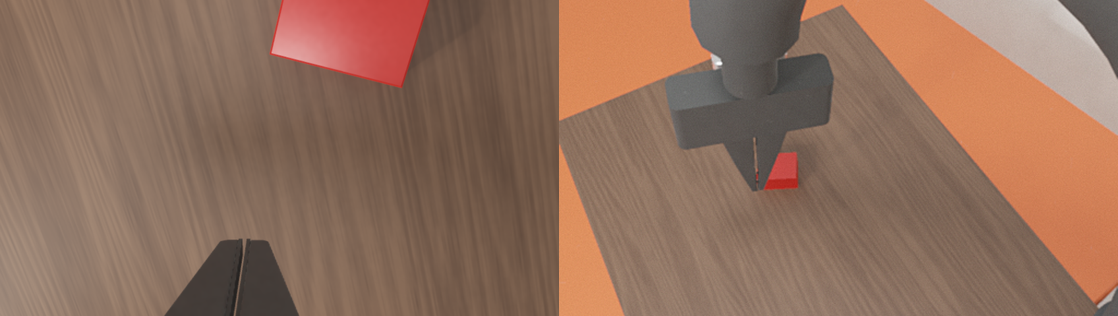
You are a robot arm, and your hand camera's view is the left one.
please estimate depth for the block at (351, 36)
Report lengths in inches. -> The block at (351, 36) appears at a camera distance of 5.7 in.
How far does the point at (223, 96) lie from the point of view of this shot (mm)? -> The point at (223, 96) has a depth from the camera of 177 mm.
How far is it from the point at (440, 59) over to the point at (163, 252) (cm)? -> The distance separating the point at (440, 59) and the point at (163, 252) is roughly 13.5 cm.
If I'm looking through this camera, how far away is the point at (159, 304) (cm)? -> Seen from the camera, the point at (159, 304) lies at a depth of 20.5 cm.
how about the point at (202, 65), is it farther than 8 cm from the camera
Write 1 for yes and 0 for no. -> 1
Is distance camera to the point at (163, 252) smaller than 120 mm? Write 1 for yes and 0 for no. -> 0
